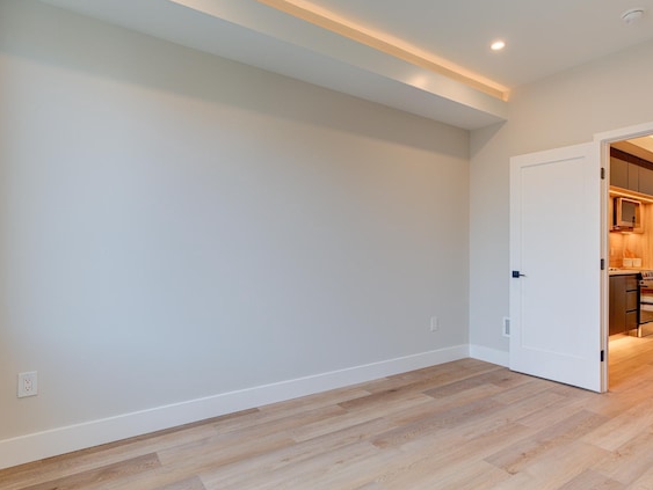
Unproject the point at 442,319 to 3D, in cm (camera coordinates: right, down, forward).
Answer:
(118, 76, 398)

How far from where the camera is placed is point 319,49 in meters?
2.57

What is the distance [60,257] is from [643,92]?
13.8 feet

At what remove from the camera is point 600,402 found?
2.96 meters

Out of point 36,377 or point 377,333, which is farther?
point 377,333

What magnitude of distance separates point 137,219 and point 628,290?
5896 millimetres

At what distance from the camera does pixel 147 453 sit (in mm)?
2121

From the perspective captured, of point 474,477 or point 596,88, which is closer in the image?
point 474,477

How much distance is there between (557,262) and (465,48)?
1.97 metres

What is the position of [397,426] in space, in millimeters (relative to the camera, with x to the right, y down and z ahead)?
(455, 1180, 2496)

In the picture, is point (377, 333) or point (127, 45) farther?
point (377, 333)

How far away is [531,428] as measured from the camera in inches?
98.7

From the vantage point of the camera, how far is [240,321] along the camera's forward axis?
2.72m

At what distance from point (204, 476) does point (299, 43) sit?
257cm

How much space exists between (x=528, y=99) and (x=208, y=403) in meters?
3.88

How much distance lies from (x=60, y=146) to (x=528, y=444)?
3.18 m

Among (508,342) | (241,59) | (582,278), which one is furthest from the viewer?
(508,342)

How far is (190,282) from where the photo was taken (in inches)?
99.0

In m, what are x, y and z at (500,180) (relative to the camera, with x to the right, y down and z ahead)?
(1.75, -0.65, 3.97)

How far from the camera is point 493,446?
2.25m

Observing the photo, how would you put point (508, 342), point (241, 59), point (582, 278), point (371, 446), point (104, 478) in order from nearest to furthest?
point (104, 478), point (371, 446), point (241, 59), point (582, 278), point (508, 342)

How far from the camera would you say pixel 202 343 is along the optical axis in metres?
2.56

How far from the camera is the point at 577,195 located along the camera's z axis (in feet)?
10.9
